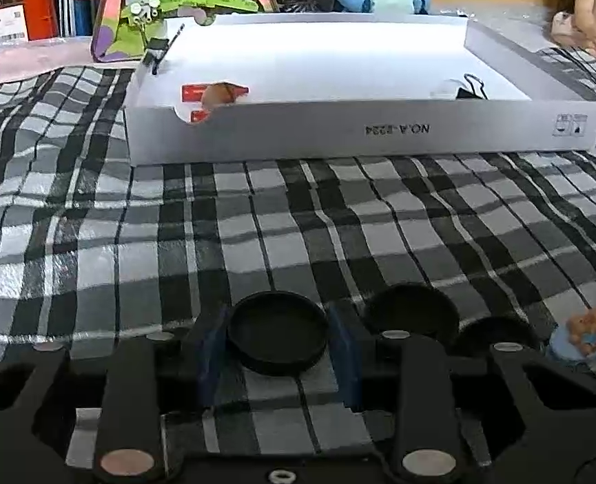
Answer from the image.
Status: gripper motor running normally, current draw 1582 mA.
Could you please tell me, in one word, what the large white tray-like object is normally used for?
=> Storage
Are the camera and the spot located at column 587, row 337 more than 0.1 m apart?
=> yes
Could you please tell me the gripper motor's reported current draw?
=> 1582 mA
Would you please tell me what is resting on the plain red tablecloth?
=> The cloth is actually black, white and grey plaid rather than plain red, and a shallow white box and round black items are resting on it.
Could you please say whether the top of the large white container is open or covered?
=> It is open.
